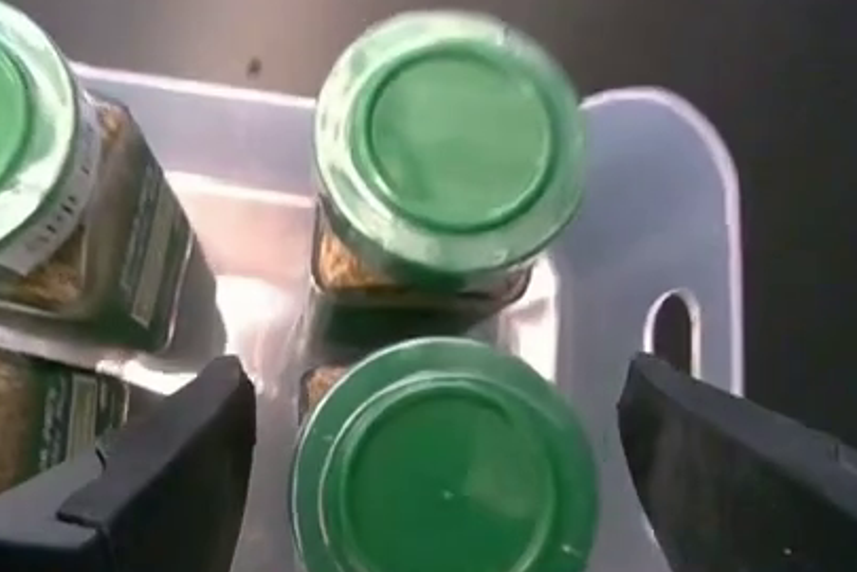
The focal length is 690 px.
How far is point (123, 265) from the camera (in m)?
0.138
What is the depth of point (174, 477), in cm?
7.2
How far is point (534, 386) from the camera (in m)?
0.097
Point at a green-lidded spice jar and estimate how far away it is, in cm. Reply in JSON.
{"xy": [443, 469], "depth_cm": 9.4}
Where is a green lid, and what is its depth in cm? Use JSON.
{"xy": [447, 121], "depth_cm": 10.4}
